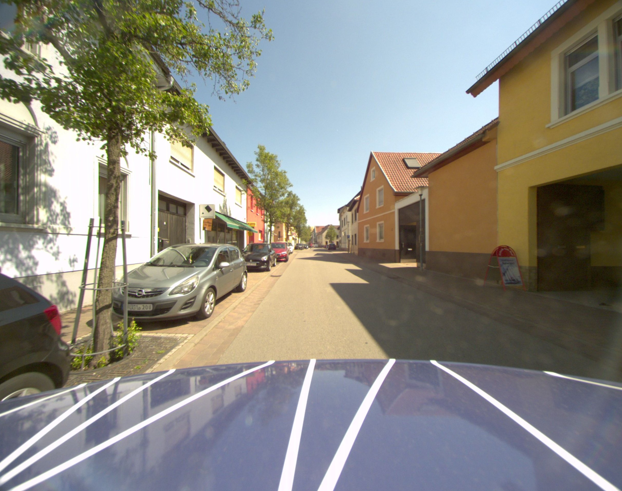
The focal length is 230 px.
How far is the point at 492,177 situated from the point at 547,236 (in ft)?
8.57

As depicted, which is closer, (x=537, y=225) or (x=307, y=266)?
(x=537, y=225)

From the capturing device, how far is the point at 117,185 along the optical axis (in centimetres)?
677

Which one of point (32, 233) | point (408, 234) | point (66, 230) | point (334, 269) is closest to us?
point (32, 233)

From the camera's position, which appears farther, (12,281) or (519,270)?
(519,270)

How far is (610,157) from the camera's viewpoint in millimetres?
5232

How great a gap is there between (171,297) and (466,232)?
35.2ft

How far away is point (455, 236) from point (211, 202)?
12.6 m

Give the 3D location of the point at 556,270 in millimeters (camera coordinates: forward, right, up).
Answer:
(7190, 7615, -758)

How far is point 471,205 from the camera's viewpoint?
9452mm

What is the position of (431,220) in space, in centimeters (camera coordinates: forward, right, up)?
(1231, 638, 133)

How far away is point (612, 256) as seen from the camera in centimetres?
779

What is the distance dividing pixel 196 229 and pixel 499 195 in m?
12.6

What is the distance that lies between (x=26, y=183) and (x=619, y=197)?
52.7 ft

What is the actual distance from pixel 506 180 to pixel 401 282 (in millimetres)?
5111

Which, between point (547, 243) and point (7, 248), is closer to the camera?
point (7, 248)

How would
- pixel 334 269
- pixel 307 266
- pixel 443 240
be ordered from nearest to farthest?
pixel 443 240, pixel 334 269, pixel 307 266

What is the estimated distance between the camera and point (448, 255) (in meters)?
11.0

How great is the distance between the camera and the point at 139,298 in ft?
12.7

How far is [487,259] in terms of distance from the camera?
8.69 metres

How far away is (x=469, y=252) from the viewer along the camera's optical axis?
9672 millimetres

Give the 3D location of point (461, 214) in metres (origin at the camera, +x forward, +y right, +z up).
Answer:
(10.09, 6.53, 1.36)

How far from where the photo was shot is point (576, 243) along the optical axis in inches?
286
